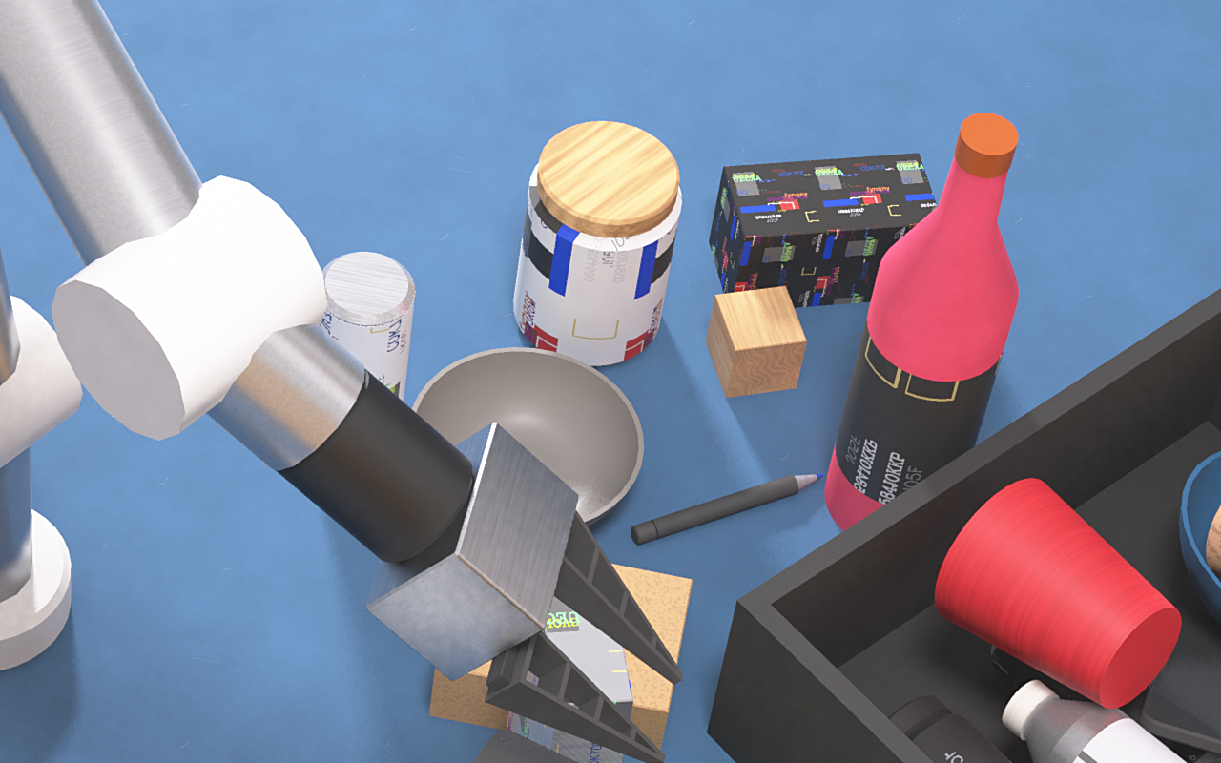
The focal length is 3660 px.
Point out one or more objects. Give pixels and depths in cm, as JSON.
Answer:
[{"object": "cube", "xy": [755, 341], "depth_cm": 210.2}, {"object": "jar", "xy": [597, 242], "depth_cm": 205.0}]

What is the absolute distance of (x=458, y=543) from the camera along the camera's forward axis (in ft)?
4.827

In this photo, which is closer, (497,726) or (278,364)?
(278,364)

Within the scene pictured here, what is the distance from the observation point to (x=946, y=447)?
6.571ft

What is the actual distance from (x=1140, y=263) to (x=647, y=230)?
0.354 m

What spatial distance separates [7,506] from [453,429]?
298 mm

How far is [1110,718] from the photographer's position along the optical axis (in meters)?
1.889

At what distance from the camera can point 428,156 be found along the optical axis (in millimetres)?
2228

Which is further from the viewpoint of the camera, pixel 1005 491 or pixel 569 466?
pixel 569 466

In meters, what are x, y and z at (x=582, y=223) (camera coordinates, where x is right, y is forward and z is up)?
(-0.016, 2.042, 0.088)

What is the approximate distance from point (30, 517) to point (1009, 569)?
1.676 feet

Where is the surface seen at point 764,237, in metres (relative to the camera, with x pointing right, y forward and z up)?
(0.089, 2.124, 0.084)

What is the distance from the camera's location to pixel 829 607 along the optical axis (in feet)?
6.372

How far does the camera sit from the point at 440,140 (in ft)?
7.342

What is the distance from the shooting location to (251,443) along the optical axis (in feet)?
4.808

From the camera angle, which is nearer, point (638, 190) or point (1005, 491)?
point (1005, 491)

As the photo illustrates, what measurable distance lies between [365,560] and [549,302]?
190 mm

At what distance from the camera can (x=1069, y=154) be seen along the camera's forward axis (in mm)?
2290
